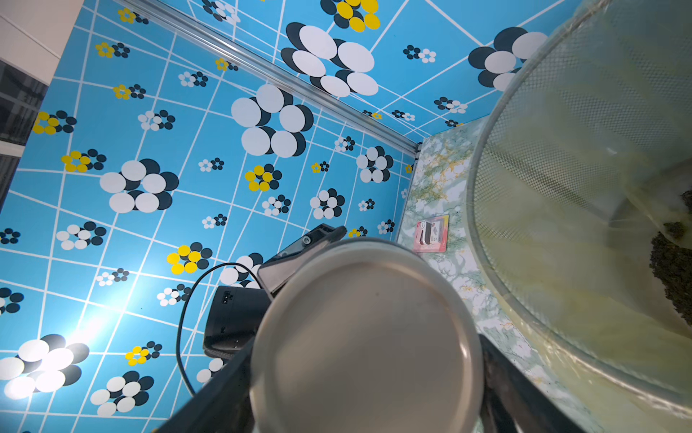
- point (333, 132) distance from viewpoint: 83.1 cm.
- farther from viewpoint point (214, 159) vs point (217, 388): Point (214, 159).
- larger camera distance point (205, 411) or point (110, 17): Point (110, 17).
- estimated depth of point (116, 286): 62.3 cm.
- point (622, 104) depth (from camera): 24.8 cm.
